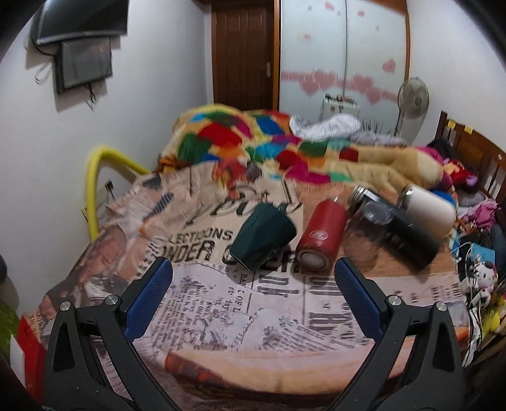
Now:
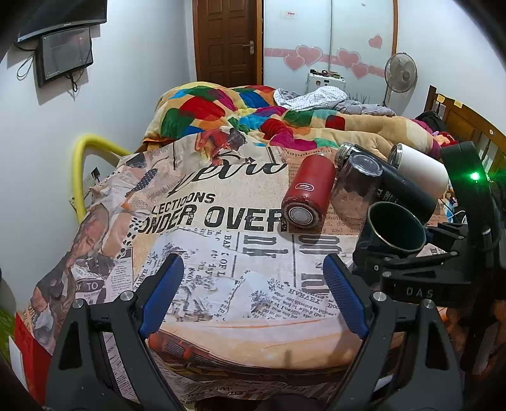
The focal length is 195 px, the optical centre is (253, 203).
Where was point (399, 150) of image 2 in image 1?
[409, 192]
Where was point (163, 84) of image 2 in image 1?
[180, 101]
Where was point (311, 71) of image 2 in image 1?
[327, 96]
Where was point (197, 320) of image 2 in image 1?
[212, 349]
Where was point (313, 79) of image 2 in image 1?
[328, 105]
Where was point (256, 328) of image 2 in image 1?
[266, 358]
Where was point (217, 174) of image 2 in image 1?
[234, 211]
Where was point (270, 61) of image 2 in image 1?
[287, 84]
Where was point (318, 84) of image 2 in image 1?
[333, 110]
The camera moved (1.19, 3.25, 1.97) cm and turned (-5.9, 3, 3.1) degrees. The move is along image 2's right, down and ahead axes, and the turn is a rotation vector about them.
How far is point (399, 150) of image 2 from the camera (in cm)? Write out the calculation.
Match in image 1: (409, 192)
Lens distortion: too large to triangulate
Depth ≈ 28.4 cm
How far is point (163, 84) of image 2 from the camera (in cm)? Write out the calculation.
Match in image 1: (180, 101)
Lens distortion: too large to triangulate
Depth ≈ 166.2 cm
